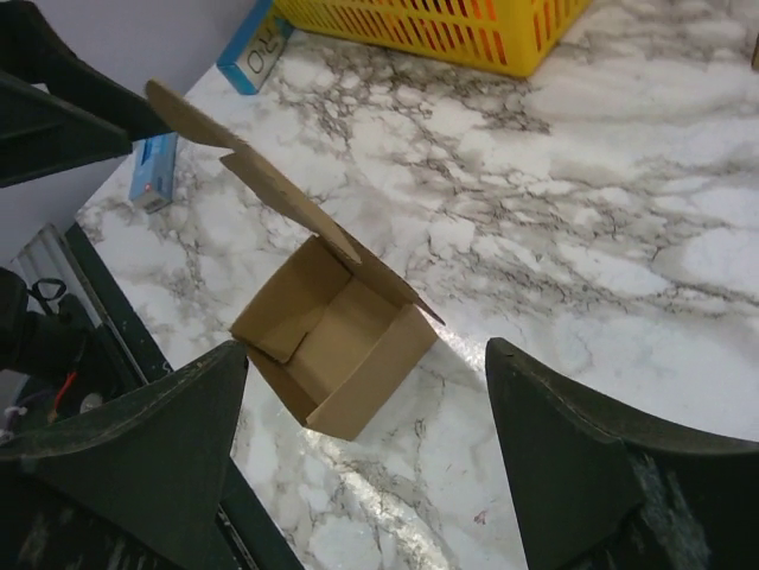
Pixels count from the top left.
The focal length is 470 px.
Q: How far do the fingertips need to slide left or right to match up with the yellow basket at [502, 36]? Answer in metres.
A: Right: 0.11 m.
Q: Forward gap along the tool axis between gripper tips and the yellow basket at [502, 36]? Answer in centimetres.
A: About 32 cm.
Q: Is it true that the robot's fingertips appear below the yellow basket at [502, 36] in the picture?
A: Yes.
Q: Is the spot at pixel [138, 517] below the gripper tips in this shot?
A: Yes.
